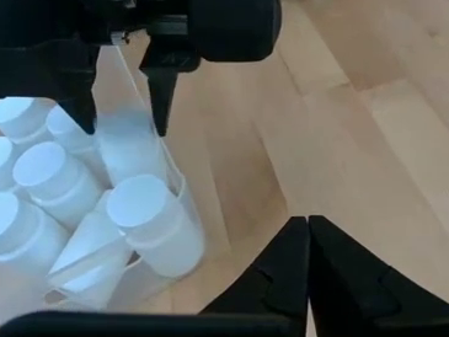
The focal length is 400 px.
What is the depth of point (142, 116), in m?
0.27
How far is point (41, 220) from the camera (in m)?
0.26
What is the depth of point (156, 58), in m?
0.21
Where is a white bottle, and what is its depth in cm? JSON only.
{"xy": [59, 182], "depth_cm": 25.9}
